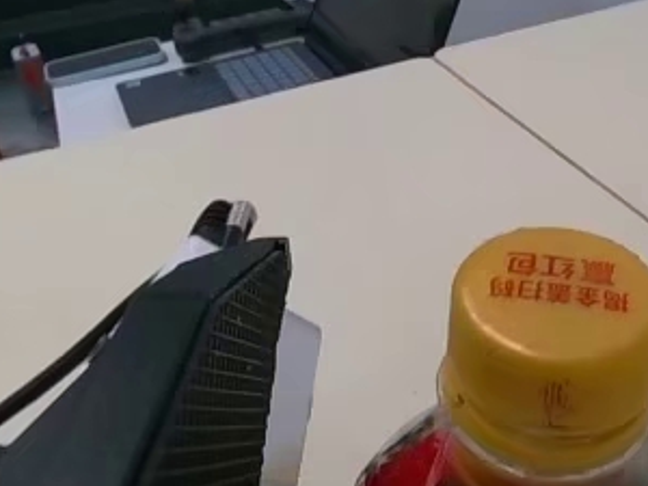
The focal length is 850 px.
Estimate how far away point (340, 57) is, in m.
1.03
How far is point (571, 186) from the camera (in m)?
0.48
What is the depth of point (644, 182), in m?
0.48
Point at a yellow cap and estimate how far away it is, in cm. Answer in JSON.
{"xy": [560, 314], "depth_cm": 8.6}
